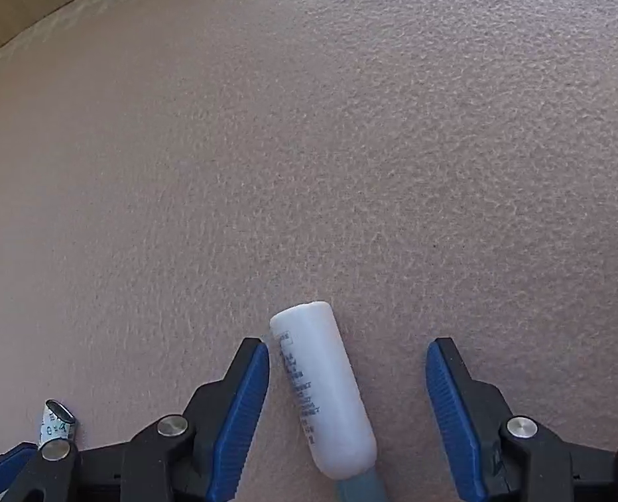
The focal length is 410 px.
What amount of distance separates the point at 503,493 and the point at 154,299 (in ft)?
0.50

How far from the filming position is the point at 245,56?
18.6cm

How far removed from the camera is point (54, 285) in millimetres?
199

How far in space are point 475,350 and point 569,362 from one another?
0.105 feet

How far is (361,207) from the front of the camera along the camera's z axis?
14.4cm

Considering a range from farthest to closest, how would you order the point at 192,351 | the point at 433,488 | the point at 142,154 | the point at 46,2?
the point at 46,2 > the point at 142,154 > the point at 192,351 > the point at 433,488

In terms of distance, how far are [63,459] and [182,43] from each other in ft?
0.71

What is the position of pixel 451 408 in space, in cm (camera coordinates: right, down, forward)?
(3.3, 3.8, 8.8)

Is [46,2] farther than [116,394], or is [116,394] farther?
[46,2]

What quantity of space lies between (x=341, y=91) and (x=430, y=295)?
0.298 ft

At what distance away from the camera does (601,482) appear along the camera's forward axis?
0.187ft

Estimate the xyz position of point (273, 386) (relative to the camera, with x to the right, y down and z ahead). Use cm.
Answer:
(-1.3, 4.9, 14.1)

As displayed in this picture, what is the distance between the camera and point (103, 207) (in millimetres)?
197

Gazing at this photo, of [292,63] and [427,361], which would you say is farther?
[292,63]

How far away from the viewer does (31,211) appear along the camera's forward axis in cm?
22.7

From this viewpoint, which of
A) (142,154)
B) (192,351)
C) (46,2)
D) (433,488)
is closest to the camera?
(433,488)

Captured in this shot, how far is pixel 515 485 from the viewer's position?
0.202 feet

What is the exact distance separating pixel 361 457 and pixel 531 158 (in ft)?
0.38

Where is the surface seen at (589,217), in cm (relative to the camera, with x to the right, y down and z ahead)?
(9.4, -1.1, 11.4)

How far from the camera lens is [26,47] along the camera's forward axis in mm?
327

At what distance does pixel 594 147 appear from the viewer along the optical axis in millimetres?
118

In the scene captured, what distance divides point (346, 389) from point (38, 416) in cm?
19.1

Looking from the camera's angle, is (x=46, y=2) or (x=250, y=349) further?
(x=46, y=2)
